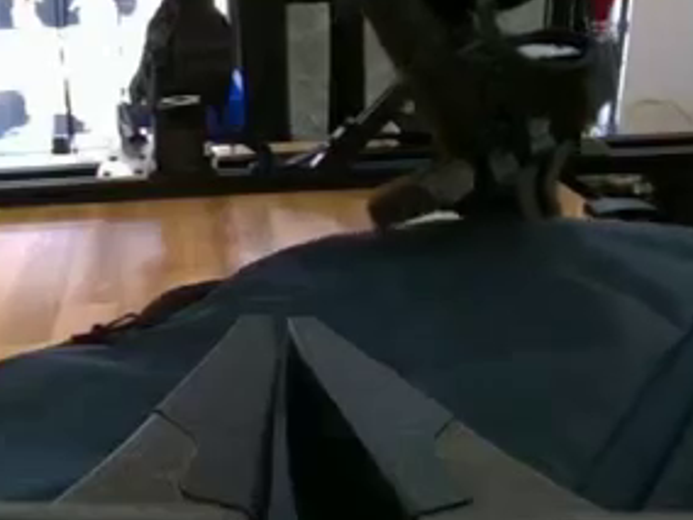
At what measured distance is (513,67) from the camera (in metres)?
0.441

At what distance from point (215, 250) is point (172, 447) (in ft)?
1.931

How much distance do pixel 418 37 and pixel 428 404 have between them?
0.393 meters

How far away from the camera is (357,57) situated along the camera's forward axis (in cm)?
183.6

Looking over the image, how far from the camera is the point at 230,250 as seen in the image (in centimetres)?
64.8

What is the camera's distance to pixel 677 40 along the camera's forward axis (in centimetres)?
350.6

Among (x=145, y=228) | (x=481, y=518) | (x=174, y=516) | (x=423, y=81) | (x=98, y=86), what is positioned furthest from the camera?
(x=98, y=86)

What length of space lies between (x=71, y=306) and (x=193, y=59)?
26.4 centimetres

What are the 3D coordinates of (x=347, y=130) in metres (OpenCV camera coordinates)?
(-0.002, -0.131, 0.807)

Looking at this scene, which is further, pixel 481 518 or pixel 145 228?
pixel 145 228

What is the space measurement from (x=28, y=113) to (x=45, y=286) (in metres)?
2.943

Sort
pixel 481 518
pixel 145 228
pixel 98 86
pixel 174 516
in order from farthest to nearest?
pixel 98 86, pixel 145 228, pixel 481 518, pixel 174 516

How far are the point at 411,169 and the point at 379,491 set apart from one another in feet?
2.458

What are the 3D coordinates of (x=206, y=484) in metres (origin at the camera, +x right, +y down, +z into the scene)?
(-0.011, 0.018, 0.062)

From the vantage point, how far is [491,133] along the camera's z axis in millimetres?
464

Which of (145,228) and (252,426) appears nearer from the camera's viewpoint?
(252,426)

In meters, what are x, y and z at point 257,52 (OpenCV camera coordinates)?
(-0.137, -0.315, 1.182)

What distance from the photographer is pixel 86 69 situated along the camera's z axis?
125.18 inches

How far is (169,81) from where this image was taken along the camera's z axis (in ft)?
2.282

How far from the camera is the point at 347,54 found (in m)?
1.827

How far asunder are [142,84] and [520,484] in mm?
699

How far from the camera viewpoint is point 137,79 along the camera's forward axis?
714 mm

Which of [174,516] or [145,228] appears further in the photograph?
[145,228]
